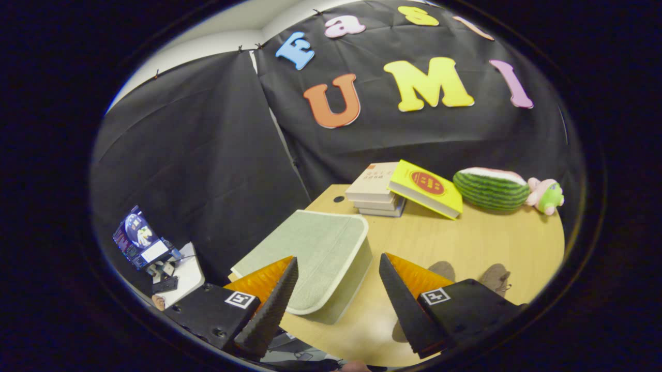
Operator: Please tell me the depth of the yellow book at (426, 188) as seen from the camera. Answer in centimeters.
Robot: approx. 48.5 cm
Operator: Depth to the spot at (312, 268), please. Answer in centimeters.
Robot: approx. 25.5 cm
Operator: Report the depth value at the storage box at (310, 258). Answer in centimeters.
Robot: approx. 27.7 cm
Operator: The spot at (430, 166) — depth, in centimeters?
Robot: approx. 70.4 cm
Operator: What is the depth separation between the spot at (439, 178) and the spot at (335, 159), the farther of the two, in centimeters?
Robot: approx. 40.7 cm
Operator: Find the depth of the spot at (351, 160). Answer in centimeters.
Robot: approx. 91.4 cm
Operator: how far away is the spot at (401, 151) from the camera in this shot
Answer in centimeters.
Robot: approx. 74.3 cm
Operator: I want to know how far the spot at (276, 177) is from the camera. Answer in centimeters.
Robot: approx. 105.3 cm
